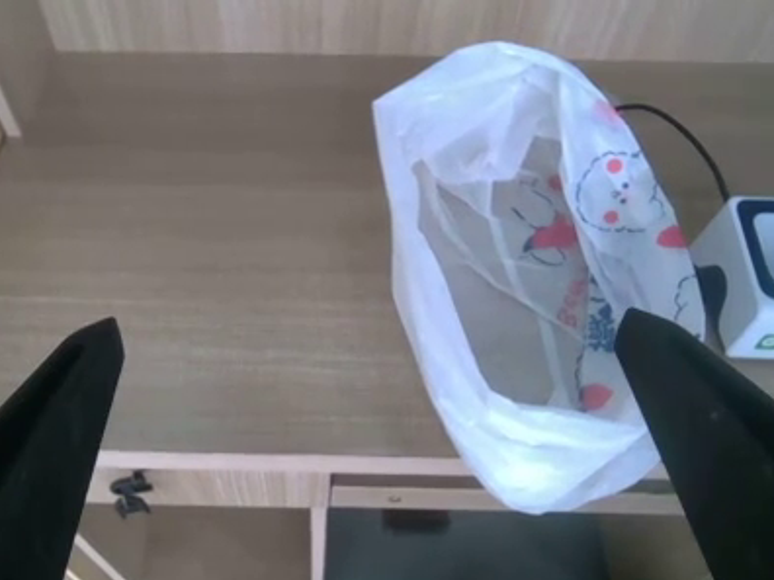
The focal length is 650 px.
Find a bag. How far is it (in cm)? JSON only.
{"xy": [538, 243], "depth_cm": 55.5}
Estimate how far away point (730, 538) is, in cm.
9.4
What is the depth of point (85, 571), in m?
0.880
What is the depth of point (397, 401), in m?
0.476
